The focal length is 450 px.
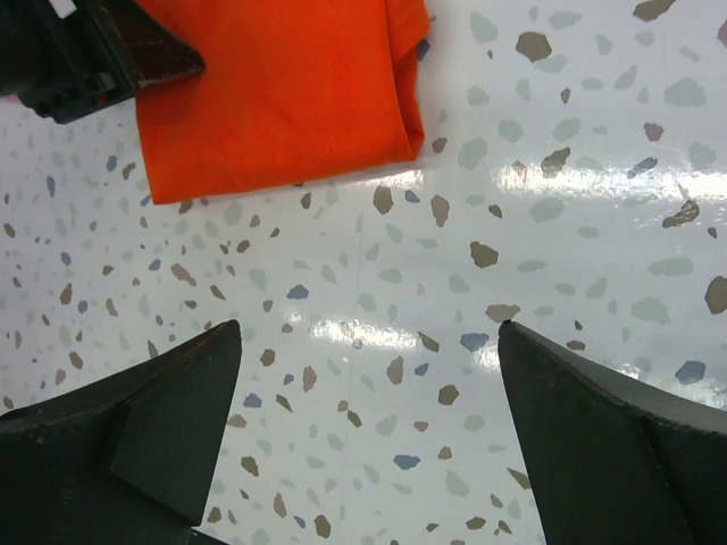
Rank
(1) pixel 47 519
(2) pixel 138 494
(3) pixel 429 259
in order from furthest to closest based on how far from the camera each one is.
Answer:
(3) pixel 429 259 → (2) pixel 138 494 → (1) pixel 47 519

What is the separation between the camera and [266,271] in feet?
1.146

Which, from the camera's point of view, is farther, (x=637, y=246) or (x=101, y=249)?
(x=101, y=249)

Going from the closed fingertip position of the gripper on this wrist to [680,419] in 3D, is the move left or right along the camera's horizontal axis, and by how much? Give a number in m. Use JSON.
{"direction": "right", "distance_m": 0.049}

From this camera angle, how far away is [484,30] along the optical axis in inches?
10.73

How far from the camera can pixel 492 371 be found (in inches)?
11.40

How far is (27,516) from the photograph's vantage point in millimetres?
61

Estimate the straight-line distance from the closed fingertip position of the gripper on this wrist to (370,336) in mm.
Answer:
173

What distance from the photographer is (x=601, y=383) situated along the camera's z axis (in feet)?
0.299

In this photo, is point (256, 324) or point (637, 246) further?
point (256, 324)

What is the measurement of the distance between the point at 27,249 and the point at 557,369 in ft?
1.779

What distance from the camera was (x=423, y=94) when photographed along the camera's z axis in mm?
291

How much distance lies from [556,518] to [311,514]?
11.71 inches

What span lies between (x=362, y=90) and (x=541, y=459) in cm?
24.2

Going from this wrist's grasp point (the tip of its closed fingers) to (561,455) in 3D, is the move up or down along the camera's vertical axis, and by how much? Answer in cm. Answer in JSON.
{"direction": "down", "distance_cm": 2.2}

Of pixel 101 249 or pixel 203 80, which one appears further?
pixel 101 249

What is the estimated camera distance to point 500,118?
0.898ft

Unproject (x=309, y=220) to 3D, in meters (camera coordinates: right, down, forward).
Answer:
(-0.047, -0.043, 0.331)

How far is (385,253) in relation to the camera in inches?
12.22

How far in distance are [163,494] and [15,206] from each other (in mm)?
509

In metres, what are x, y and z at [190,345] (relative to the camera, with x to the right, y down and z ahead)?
(-0.048, 0.018, 0.118)

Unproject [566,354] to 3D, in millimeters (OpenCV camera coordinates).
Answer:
(48, 19, 110)

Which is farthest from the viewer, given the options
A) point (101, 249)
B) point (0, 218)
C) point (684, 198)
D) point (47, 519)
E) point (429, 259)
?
point (0, 218)

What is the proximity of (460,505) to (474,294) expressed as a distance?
148mm

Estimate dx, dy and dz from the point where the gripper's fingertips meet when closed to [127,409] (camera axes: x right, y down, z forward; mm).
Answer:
(-43, 6, -69)

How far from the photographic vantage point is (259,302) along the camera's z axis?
354mm

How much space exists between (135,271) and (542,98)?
36.1 cm
